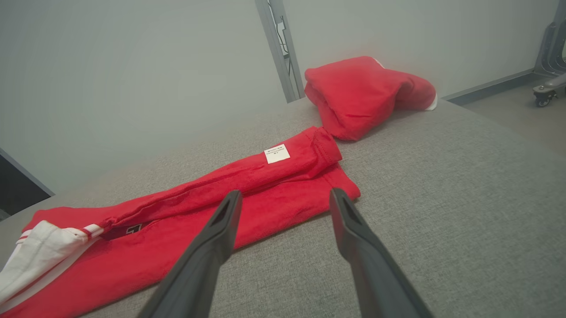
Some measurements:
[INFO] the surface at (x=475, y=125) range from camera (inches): 9.5
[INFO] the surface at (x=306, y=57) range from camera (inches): 27.7
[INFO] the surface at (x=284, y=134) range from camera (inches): 13.4
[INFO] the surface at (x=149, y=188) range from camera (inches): 14.0
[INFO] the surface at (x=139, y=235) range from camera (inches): 9.2
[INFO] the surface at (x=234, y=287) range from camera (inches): 7.1
